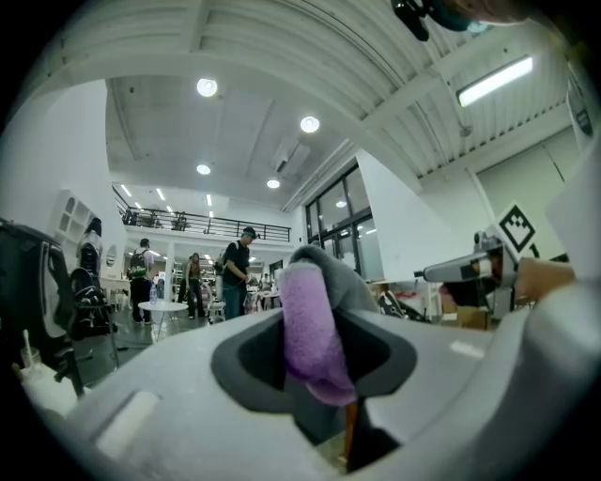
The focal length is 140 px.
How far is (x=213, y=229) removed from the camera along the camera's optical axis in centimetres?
542.7

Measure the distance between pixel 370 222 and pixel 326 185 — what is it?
236.7 cm

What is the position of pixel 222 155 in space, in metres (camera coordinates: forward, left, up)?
(4.598, 3.290, 3.243)

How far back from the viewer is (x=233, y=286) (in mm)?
1851

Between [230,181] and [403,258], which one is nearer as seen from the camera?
[403,258]

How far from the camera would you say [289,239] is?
7.073 meters

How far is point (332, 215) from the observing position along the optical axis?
17.246ft

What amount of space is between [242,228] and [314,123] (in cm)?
494.2

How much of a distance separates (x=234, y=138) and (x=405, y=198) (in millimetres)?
5606

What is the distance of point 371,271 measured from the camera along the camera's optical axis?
3.681m

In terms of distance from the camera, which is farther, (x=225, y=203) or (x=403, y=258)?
(x=225, y=203)

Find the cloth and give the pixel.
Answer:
[307, 319]

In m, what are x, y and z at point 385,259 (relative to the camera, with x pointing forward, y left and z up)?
(3.094, -1.876, -0.509)

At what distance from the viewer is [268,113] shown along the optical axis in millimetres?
3432

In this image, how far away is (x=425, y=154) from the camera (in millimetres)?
1765

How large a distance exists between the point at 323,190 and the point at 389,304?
17.967 ft

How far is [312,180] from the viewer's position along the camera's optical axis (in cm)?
526.6

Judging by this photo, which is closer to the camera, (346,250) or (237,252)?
(237,252)
